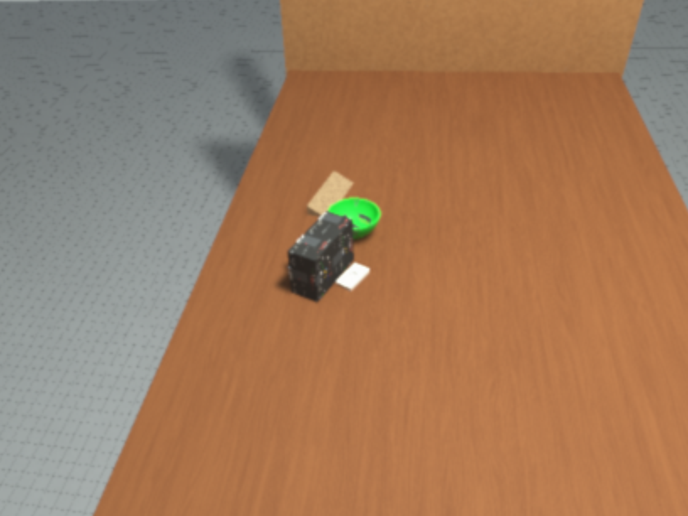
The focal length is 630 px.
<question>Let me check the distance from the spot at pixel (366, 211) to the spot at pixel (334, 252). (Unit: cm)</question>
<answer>approx. 20.4 cm</answer>
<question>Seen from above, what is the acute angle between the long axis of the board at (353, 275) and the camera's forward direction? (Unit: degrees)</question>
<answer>approx. 35 deg</answer>
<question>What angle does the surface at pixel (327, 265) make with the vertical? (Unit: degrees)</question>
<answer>approx. 0 deg</answer>
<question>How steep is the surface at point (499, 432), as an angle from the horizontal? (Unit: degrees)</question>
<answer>approx. 0 deg</answer>
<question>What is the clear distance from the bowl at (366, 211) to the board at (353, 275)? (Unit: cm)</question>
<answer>approx. 6.4 cm</answer>
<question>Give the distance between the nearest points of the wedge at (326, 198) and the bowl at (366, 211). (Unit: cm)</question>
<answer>approx. 3.2 cm</answer>
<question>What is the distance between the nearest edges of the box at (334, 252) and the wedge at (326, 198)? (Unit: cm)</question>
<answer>approx. 11.1 cm</answer>
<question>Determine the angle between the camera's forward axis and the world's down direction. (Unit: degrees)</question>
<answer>approx. 50 deg</answer>
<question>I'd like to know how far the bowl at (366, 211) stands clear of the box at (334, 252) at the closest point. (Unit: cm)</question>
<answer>approx. 2.9 cm</answer>
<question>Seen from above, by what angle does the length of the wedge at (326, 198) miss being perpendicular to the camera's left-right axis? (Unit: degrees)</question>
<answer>approx. 23 deg</answer>
